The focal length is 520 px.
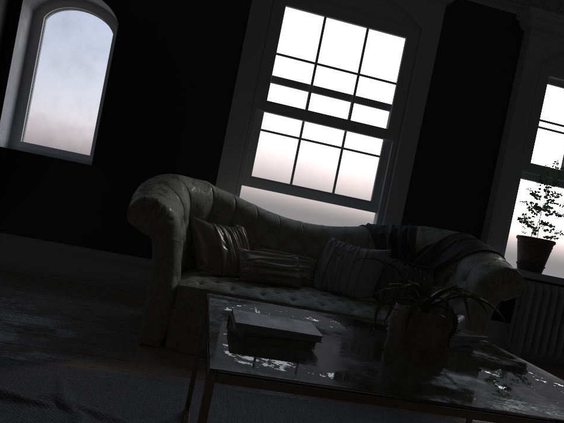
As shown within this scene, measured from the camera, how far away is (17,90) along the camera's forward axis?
4973 millimetres

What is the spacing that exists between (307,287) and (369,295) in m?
0.49

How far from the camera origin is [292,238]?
4411 mm

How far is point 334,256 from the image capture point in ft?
13.9

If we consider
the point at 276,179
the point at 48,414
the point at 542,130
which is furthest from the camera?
the point at 542,130

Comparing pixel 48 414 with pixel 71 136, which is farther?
pixel 71 136

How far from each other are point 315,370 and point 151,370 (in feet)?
5.41

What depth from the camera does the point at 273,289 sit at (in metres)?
3.72

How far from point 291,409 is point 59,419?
3.73 feet

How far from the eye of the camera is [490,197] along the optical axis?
17.6ft

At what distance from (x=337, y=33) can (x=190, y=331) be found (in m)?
3.19

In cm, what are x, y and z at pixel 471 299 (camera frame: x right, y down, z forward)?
(134, 62, 366)

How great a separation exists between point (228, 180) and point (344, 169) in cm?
115

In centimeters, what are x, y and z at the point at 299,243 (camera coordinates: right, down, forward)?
(15, 27, 442)

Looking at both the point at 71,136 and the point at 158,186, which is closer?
the point at 158,186

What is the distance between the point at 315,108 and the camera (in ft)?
16.5

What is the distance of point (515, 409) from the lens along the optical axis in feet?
5.08

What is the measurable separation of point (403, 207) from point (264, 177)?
139 cm

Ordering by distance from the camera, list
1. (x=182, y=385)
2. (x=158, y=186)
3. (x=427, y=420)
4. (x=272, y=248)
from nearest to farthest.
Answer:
(x=182, y=385) < (x=427, y=420) < (x=158, y=186) < (x=272, y=248)

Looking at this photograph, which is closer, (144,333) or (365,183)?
(144,333)

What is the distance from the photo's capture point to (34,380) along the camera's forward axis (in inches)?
96.1

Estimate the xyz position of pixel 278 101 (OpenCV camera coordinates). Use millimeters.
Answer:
(-30, -1035, 4971)

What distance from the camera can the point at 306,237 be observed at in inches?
175
